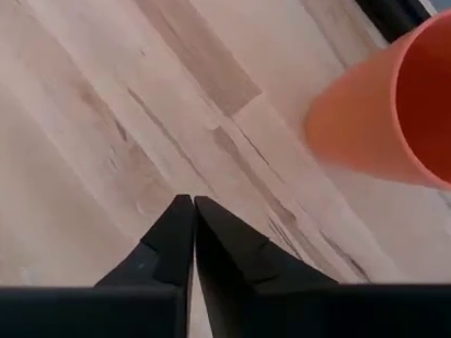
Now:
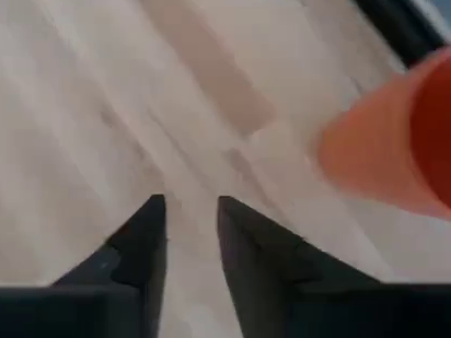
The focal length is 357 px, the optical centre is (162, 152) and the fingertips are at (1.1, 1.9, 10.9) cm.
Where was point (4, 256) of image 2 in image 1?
out of view
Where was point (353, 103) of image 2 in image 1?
[336, 77]
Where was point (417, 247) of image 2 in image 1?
[400, 220]
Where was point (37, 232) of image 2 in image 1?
[20, 222]
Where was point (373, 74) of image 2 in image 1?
[358, 49]
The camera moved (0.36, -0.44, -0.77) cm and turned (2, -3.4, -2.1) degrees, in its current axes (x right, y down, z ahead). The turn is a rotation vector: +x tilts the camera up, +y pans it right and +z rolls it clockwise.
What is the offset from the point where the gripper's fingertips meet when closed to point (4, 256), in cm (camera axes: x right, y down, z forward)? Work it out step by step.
Same point in image 1: out of view, so can't triangulate
Depth: about 23.6 cm
Right of the camera = (x - centre x) * depth / focal length = (4 - 162) * 23.6 / 357 = -10.4 cm
Down from the camera = (y - centre y) * depth / focal length = (256 - 152) * 23.6 / 357 = 6.9 cm
From the fingertips = (right, down, depth) - fingertips = (-10.4, 6.9, 23.6) - (1.1, 1.9, 10.9) = (-11.5, 5.0, 12.7) cm
Between the fingers? no
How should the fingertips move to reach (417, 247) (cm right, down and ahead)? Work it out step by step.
Same point in image 1: (400, 220)
Lens distortion: small
Corrected for the turn = (400, 220) rotated by (-2, 3.4, 2.1) degrees = (431, 246)
Disparity in x = 431 - 417 = 14 px
Pixels from centre = 431 - 162 = 269 px
Depth = (focal length * move right - pixels from centre * move ahead) / disparity = (357 * 0.36 - 269 * (-0.77)) / 14 = (128.52 - (-207.13)) / 14 = 335.65 / 14 = 24.0 cm
Right of the camera: about 17.4 cm
Down from the camera: about 6.5 cm
From the fingertips = (right, down, depth) - fingertips = (17.4, 6.5, 24.0) - (1.1, 1.9, 10.9) = (16.3, 4.6, 13.1) cm
Between the fingers? no
